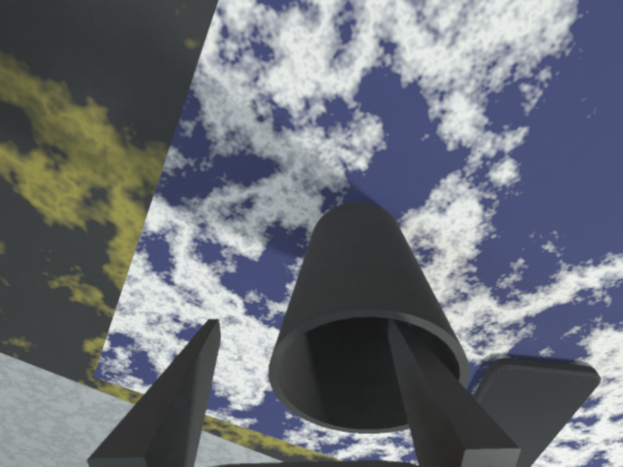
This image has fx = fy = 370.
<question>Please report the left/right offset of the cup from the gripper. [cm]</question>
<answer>The left-right offset of the cup with respect to the end effector is 2.3 cm right.</answer>
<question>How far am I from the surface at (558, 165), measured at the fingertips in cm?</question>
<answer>Distance from the fingertips to the surface at (558, 165): 13.2 cm.</answer>
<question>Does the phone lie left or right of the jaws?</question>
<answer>With the gripper as reference, the phone sits to the right.</answer>
